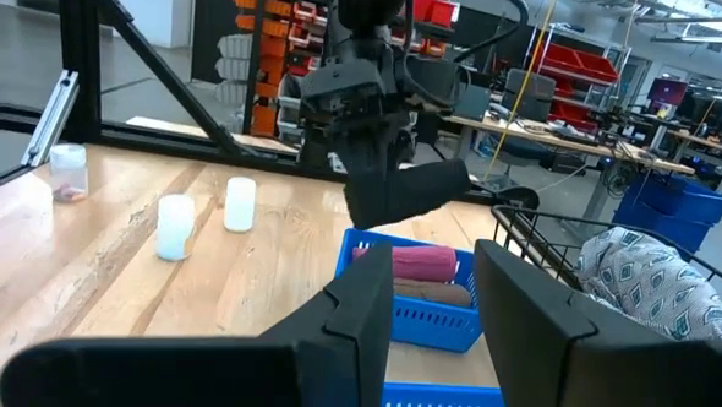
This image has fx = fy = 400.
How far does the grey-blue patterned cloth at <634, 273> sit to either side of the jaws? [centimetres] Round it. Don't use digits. Right by twenty-two centimetres
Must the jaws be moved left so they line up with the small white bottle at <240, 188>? Yes
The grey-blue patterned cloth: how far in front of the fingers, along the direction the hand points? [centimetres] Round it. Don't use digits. Twenty-three centimetres
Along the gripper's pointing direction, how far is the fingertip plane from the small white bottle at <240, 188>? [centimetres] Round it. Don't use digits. Thirty-five centimetres
